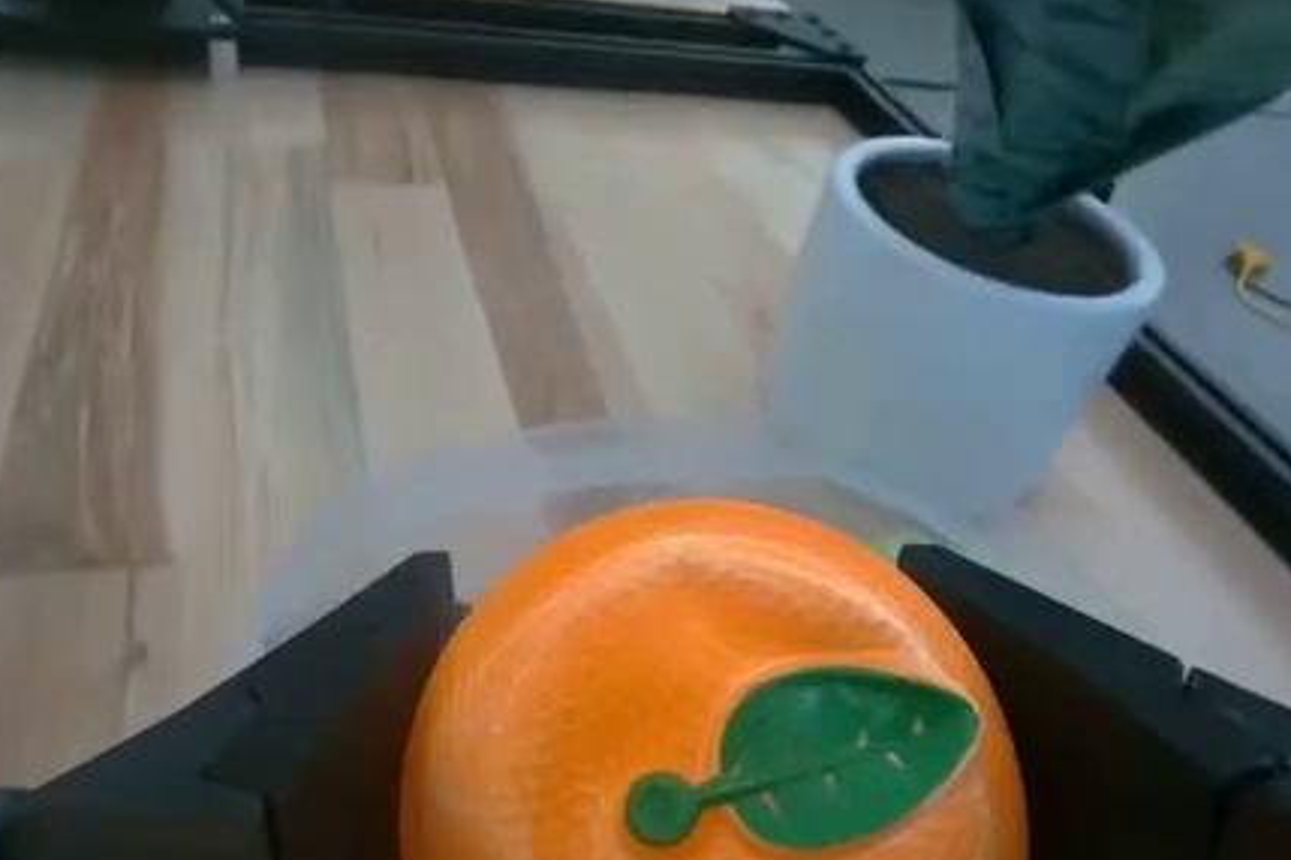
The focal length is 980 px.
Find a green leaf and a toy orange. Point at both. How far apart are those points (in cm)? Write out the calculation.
Green leaf: at (844, 738), depth ≈ 7.3 cm
Toy orange: at (711, 756), depth ≈ 7.4 cm
Difference in the image plane ≈ 1.0 cm
Depth difference = 7.4 - 7.3 = 0.1 cm
Total distance = √(difference in the image plane² + depth difference²) = √(1.0² + 0.1²) = 1.0 cm
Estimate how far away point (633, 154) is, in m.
0.430
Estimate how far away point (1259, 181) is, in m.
3.146
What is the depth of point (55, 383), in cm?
25.8
